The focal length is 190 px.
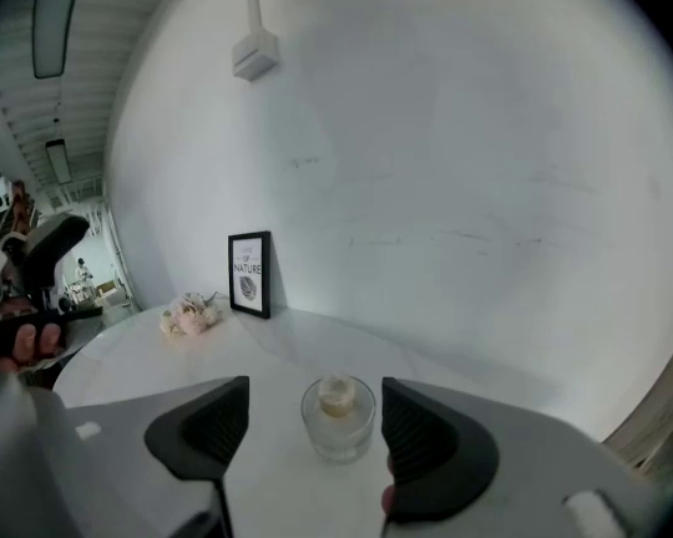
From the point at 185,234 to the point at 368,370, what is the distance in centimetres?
76.4

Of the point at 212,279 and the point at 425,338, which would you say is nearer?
the point at 425,338

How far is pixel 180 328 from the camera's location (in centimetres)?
34.8

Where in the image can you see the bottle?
[338,417]

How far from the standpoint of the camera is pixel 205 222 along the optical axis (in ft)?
1.65

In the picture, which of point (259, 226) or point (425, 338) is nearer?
point (425, 338)

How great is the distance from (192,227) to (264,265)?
39.8 cm

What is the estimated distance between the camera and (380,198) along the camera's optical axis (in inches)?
11.21

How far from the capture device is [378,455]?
139mm

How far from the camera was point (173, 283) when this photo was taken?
82.0cm

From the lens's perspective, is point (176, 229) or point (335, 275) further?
point (176, 229)

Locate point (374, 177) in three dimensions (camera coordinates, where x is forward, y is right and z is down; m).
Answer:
(0.278, 0.060, -0.140)

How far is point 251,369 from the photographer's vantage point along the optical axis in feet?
0.86

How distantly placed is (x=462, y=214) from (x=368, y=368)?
26.0 cm

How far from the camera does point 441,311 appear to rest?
29.6cm

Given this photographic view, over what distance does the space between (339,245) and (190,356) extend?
369 mm

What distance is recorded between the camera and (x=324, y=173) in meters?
0.31

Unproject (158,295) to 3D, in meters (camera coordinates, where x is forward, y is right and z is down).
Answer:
(1.120, -1.412, 0.189)
